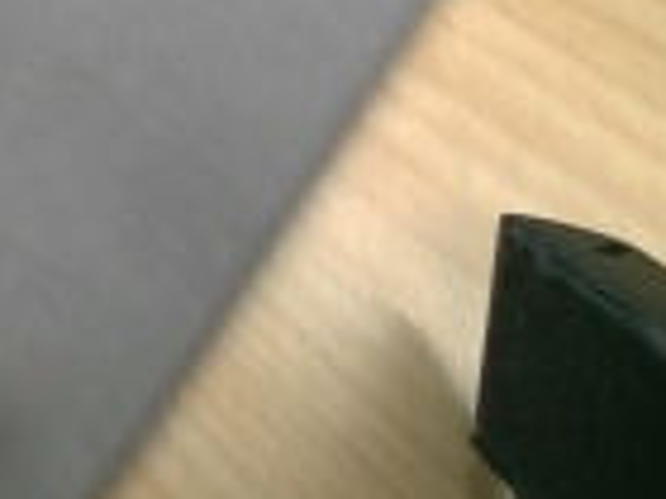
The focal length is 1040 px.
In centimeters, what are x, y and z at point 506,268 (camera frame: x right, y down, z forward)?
(1.4, 0.2, 9.5)

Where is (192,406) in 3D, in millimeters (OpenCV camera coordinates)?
(-15, 17, 111)

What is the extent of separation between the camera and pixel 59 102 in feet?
0.39

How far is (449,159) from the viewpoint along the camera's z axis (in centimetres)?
12.9

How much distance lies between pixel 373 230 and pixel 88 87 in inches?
1.47

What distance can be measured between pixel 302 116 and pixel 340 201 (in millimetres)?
11

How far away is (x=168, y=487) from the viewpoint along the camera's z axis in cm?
10.8

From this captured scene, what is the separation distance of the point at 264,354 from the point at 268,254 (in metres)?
0.01

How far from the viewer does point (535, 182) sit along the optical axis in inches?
5.17

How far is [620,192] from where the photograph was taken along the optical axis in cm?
13.4

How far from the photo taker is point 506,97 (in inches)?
5.29

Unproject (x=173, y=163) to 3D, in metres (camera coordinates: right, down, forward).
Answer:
(-0.019, -0.010, 0.119)

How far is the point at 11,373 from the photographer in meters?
0.11

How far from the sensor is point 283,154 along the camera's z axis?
0.12 metres

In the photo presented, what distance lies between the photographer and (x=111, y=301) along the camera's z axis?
0.11 m

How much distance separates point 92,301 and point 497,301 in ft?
0.14
